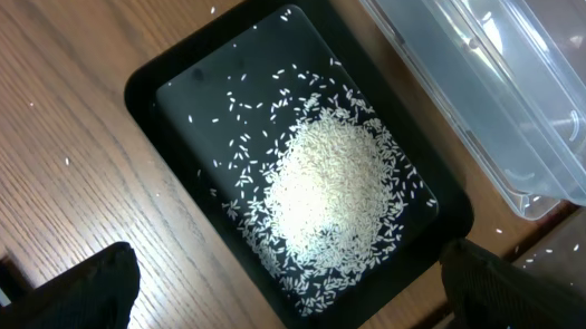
> how long is the thing, the black tray
(in cm)
28.7 cm.
> Depth to the black tray, please. (in cm)
32.2 cm.
> The black tray — how wide is it in reality? (in cm)
19.9 cm.
